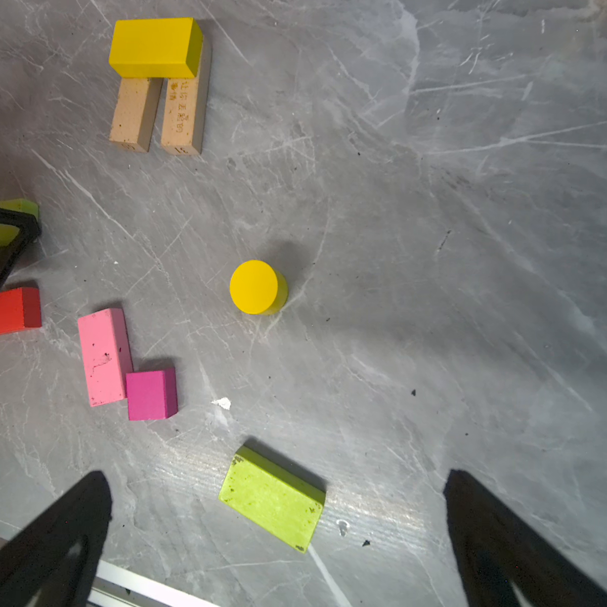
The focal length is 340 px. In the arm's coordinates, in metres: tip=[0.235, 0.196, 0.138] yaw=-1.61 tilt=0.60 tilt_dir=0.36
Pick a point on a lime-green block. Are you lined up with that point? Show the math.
Lime-green block: pixel (262, 489)
Spot straight below the gripper: (324, 397)
Error right in the image ≈ -0.036 m
Error up in the image ≈ -0.050 m
Image right, in the arm's axes = (cos(yaw), sin(yaw)) = (cos(-1.61), sin(-1.61)) = (-0.039, -0.999)
Image up, in the arm's axes = (-sin(yaw), cos(yaw)) = (0.999, -0.039)
Move = error right × image right + error up × image up = -0.036 × (-0.039, -0.999) + (-0.050) × (0.999, -0.039) = (-0.049, 0.038) m
Goal = tip + move = (0.235, 0.196) + (-0.049, 0.038) = (0.186, 0.234) m
Distance to move = √((-0.049)² + 0.038²) = 0.062 m
Lined up (within 0.02 m)? 0.062 ≥ 0.02, so no
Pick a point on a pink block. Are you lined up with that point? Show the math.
Pink block: pixel (106, 357)
Spot straight below the gripper: (324, 397)
Error right in the image ≈ -0.148 m
Error up in the image ≈ 0.022 m
Image right, in the arm's axes = (cos(yaw), sin(yaw)) = (cos(-1.61), sin(-1.61)) = (-0.039, -0.999)
Image up, in the arm's axes = (-sin(yaw), cos(yaw)) = (0.999, -0.039)
Move = error right × image right + error up × image up = -0.148 × (-0.039, -0.999) + 0.022 × (0.999, -0.039) = (0.028, 0.147) m
Goal = tip + move = (0.235, 0.196) + (0.028, 0.147) = (0.263, 0.343) m
Distance to move = √(0.028² + 0.147²) = 0.150 m
Lined up (within 0.02 m)? 0.150 ≥ 0.02, so no
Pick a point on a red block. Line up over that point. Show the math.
Red block: pixel (12, 314)
Spot straight below the gripper: (324, 397)
Error right in the image ≈ -0.233 m
Error up in the image ≈ 0.050 m
Image right, in the arm's axes = (cos(yaw), sin(yaw)) = (cos(-1.61), sin(-1.61)) = (-0.039, -0.999)
Image up, in the arm's axes = (-sin(yaw), cos(yaw)) = (0.999, -0.039)
Move = error right × image right + error up × image up = -0.233 × (-0.039, -0.999) + 0.050 × (0.999, -0.039) = (0.059, 0.231) m
Goal = tip + move = (0.235, 0.196) + (0.059, 0.231) = (0.294, 0.427) m
Distance to move = √(0.059² + 0.231²) = 0.238 m
Lined up before moving (within 0.02 m)? 0.238 ≥ 0.02, so no
